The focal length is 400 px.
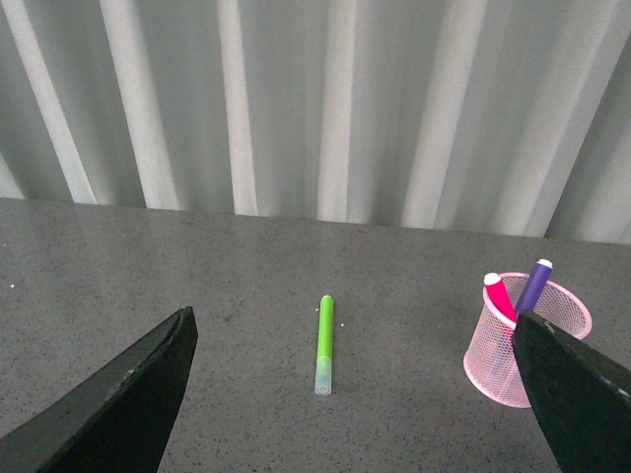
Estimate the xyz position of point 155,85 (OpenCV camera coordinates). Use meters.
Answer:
(-0.235, -0.230, 0.573)

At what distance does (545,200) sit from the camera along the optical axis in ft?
2.064

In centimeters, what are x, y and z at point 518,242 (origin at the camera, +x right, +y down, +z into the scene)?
(33.4, 0.1, 64.5)

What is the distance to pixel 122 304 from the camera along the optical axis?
0.479 m

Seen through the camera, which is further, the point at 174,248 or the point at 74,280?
the point at 174,248

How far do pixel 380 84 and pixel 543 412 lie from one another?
54.4cm

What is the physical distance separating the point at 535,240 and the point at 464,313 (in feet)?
0.861

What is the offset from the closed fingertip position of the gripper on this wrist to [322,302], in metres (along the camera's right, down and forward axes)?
(0.000, 0.052, 0.380)

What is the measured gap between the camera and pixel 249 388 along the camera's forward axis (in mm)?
383

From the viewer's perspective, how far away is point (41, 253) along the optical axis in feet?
1.851

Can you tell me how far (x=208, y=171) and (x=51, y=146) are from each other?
26.9 centimetres

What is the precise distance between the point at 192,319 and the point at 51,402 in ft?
1.196

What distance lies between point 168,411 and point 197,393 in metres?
0.322

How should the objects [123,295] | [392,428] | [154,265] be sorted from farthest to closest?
[154,265] → [123,295] → [392,428]

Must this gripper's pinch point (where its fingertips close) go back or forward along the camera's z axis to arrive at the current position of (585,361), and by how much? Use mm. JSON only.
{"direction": "back", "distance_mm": 24}

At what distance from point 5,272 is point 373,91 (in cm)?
56.5

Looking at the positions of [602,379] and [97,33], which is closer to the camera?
[602,379]

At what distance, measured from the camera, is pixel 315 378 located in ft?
1.286

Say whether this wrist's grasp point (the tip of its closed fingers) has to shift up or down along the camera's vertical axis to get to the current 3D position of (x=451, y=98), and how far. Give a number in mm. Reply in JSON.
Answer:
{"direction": "up", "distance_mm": 222}

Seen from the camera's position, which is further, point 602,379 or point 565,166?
point 565,166

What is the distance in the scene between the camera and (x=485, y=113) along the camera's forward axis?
22.92 inches

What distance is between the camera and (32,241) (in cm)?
59.1

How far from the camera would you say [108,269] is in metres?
0.537

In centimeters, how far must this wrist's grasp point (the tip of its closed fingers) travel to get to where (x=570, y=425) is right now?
5.1

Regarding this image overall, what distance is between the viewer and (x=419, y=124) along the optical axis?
0.599 m

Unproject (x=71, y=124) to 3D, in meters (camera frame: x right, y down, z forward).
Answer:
(-0.381, -0.184, 0.609)

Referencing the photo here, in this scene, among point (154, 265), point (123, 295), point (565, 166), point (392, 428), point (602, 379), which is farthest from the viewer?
point (565, 166)
